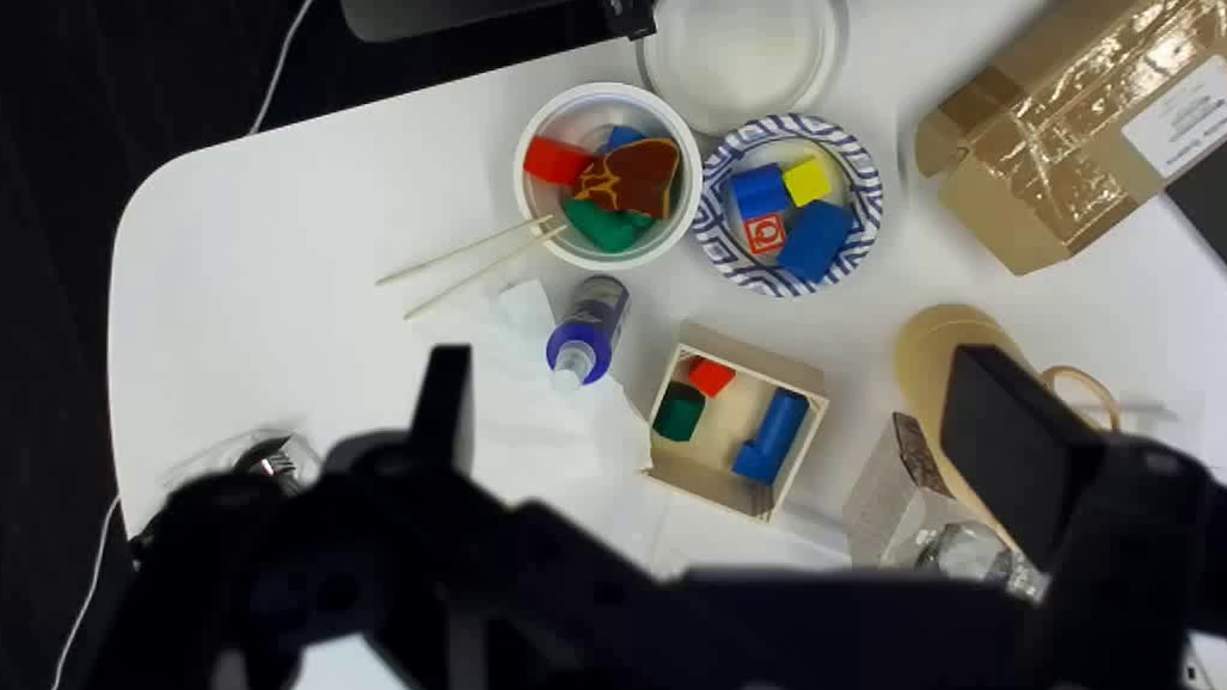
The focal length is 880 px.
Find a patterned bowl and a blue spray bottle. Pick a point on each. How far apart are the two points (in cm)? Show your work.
Patterned bowl: pixel (783, 140), depth ~ 71.3 cm
Blue spray bottle: pixel (581, 345), depth ~ 66.1 cm
Difference in the image plane ~ 23.3 cm
Depth difference = 71.3 - 66.1 = 5.2 cm
Distance = sqrt(difference in the image plane**2 + depth difference**2) = sqrt(23.3**2 + 5.2**2) = 23.9 cm
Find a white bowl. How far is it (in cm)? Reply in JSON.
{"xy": [587, 110], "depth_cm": 72.7}
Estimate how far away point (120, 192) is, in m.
1.73
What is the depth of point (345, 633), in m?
0.12
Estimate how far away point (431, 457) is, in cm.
11.8
